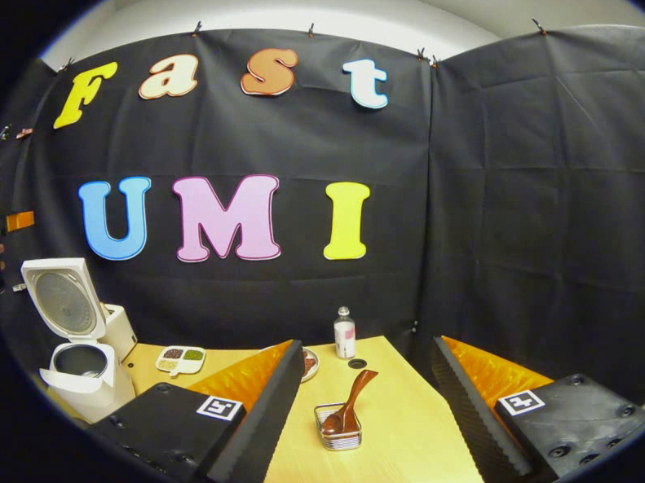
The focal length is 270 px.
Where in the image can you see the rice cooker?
(79,351)

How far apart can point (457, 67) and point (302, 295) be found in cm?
124.3

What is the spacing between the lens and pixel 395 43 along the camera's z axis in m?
0.930

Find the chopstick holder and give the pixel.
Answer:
(338, 432)

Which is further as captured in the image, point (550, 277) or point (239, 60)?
point (239, 60)

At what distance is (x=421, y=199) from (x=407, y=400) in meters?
0.837

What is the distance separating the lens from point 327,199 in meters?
0.897

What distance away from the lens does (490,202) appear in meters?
0.729

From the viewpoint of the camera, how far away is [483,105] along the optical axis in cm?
69.5

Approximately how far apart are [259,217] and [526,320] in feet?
3.116

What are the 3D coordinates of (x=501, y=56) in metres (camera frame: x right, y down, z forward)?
(0.632, -0.791, 0.557)

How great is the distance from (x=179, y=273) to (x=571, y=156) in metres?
1.306

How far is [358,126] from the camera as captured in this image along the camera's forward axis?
2.932ft

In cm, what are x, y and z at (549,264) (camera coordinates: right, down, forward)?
(64.2, 9.0, 53.9)

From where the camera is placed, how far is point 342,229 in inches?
36.30

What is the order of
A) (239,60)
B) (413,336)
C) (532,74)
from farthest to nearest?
(413,336) > (239,60) > (532,74)

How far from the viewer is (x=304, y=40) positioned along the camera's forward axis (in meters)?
0.793

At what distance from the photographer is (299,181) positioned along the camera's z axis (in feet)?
2.840

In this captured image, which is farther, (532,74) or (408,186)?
(408,186)

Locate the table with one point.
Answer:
[404,432]
